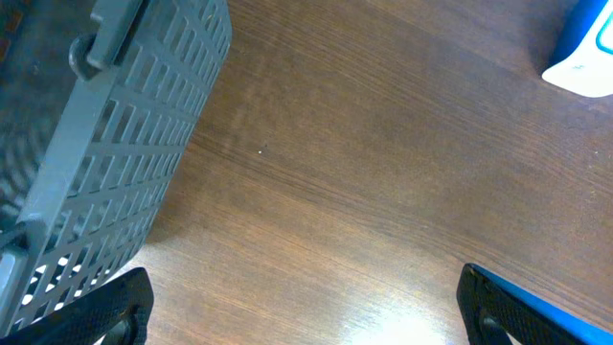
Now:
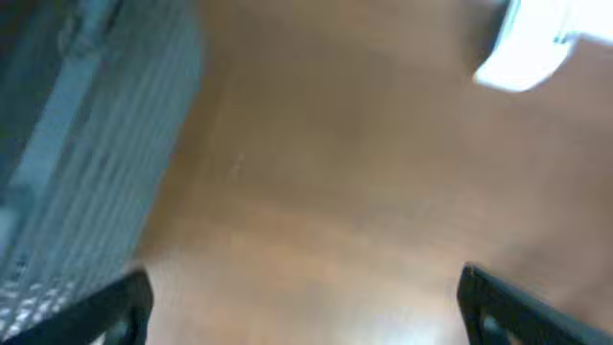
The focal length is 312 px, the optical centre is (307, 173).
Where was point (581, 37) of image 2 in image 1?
out of view
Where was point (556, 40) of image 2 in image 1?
out of view
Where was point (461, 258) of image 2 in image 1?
hidden
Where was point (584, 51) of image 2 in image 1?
out of view
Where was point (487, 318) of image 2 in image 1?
on the gripper
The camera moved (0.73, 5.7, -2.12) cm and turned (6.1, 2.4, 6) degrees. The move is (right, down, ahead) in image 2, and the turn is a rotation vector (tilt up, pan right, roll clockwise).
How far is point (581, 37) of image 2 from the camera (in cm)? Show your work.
Match in image 1: out of view, so can't triangulate
Depth ≈ 48.7 cm
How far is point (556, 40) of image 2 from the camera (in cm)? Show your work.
Match in image 1: out of view, so can't triangulate
Depth ≈ 41.2 cm
